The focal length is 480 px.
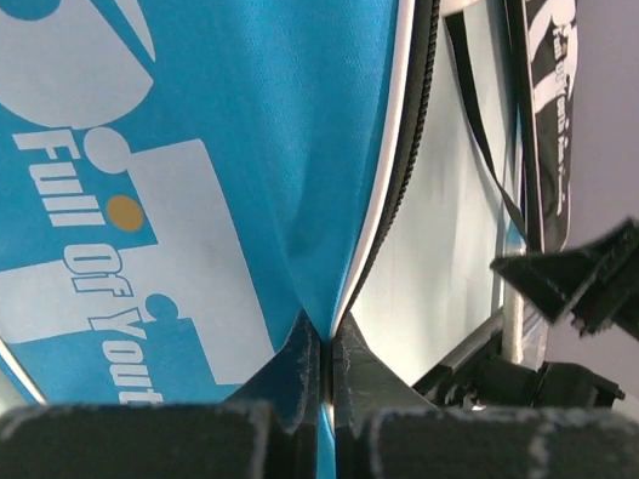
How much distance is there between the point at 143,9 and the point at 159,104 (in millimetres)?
25

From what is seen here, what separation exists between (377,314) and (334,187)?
31.4 cm

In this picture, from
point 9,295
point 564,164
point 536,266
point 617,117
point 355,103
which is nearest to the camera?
point 355,103

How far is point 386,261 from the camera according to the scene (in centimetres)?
40.8

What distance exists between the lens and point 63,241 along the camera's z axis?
163 mm

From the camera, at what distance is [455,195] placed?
475 millimetres

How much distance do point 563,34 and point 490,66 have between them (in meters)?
0.103

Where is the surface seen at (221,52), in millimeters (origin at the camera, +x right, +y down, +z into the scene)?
(-25, -47, 122)

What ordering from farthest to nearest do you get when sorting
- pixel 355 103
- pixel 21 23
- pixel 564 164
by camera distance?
pixel 564 164 > pixel 21 23 > pixel 355 103

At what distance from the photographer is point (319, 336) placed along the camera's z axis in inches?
4.59

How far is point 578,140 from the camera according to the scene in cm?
72.1

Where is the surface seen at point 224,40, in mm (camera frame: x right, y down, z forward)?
(-23, -49, 120)

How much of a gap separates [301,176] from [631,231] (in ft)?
1.043

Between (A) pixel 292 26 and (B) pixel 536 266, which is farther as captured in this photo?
(B) pixel 536 266

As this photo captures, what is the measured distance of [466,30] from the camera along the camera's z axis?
39.2 centimetres

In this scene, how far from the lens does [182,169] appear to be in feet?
0.482

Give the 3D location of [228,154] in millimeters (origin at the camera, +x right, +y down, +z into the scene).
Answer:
(-26, -24, 138)

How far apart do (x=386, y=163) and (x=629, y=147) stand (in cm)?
73.1

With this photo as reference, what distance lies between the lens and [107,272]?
165 mm

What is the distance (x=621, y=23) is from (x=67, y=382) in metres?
0.779

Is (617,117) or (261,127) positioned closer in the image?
(261,127)

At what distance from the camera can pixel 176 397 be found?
18.1 cm
